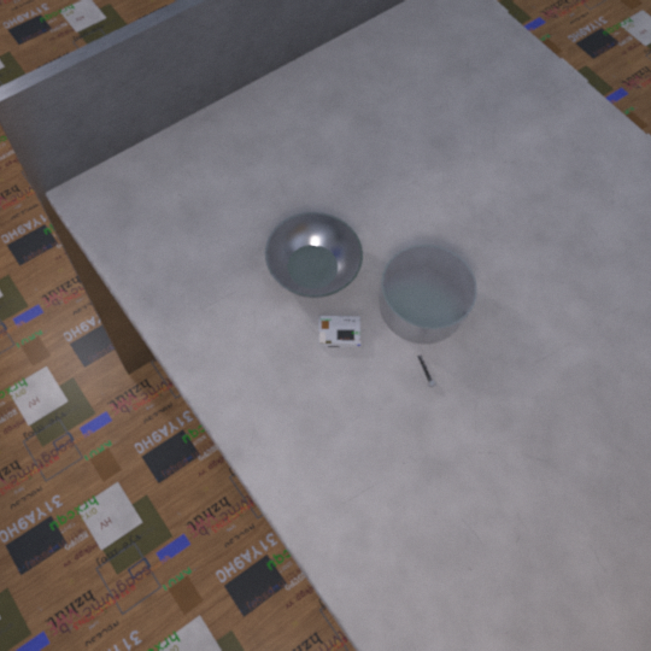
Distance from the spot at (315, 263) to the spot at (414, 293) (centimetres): 13.6 cm
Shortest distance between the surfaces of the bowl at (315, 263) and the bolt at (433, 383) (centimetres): 12.4 cm
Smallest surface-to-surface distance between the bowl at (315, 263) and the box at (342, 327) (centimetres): 2.3 cm
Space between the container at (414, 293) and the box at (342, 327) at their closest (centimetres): 2.8 cm
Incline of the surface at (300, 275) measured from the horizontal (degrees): 1 degree
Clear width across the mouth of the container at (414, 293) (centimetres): 11.3 cm
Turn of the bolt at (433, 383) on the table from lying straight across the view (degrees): 71 degrees
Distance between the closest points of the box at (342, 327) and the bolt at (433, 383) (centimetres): 7.2 cm
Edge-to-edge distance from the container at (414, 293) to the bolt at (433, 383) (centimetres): 1.6 cm
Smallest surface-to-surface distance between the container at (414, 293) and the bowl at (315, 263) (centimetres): 2.9 cm
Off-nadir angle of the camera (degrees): 25 degrees
